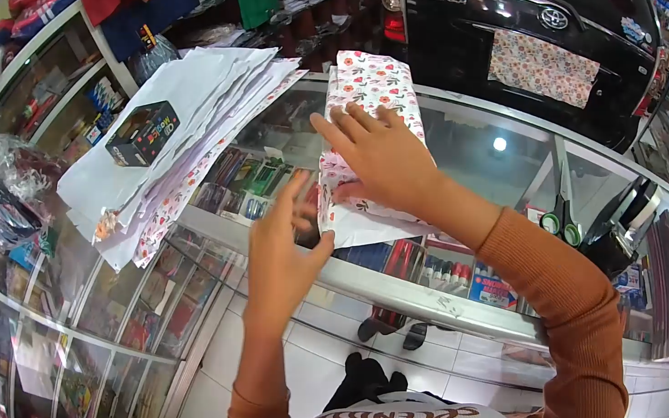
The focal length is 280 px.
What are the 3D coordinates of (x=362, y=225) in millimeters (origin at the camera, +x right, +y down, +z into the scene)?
(31, 18, 313)

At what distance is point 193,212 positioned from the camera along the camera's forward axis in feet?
1.22

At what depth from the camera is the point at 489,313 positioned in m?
0.24

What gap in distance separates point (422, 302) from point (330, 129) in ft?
0.65

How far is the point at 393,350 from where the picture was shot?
114.1 centimetres

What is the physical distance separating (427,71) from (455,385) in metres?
2.00

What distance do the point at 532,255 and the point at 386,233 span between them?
0.15m

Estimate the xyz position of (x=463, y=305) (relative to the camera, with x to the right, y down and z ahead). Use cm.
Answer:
(13.0, 9.7, 24.9)

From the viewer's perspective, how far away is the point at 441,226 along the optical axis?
0.24m

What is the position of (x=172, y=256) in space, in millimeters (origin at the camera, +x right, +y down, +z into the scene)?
(-793, 216, 1186)

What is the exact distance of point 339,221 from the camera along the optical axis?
0.33 metres

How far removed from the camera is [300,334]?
126.4 centimetres

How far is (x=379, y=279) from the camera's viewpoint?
278 millimetres

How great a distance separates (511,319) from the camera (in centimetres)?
22.7

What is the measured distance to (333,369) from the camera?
1157 mm
